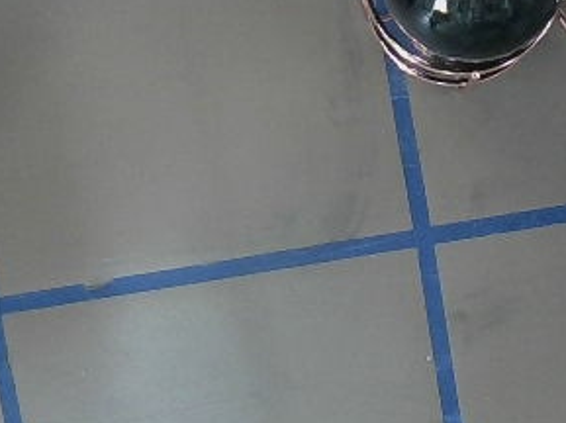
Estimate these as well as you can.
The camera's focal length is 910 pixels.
* **the spot at [461, 322] depth:** 49.1 centimeters
* **the spot at [12, 375] depth:** 52.9 centimeters
* **the spot at [141, 412] depth:** 51.9 centimeters
* **the spot at [467, 355] depth:** 49.1 centimeters
* **the spot at [298, 204] depth:** 50.0 centimeters
